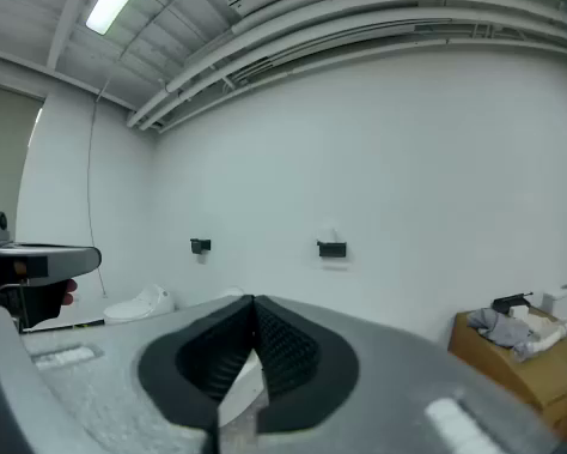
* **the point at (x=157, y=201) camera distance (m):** 1.96
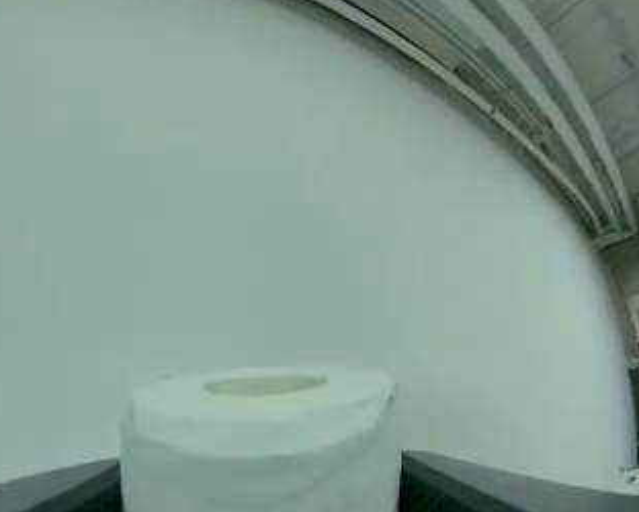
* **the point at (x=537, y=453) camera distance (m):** 0.70
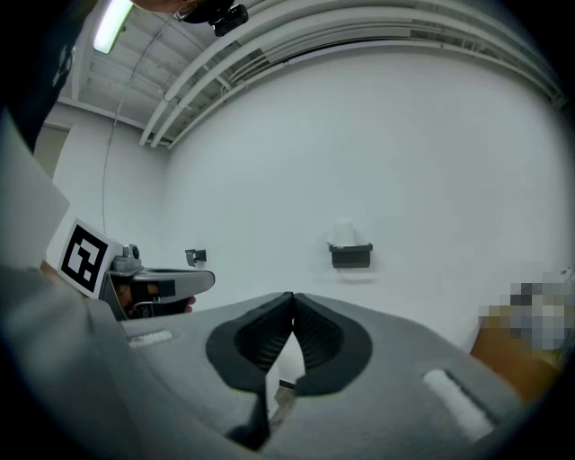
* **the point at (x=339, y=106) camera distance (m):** 0.61
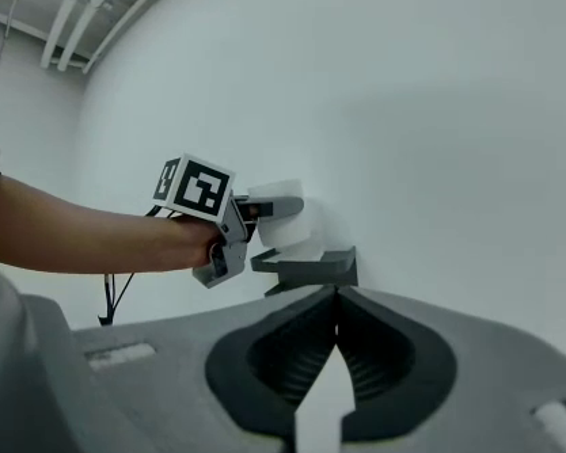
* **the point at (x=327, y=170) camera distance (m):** 0.38
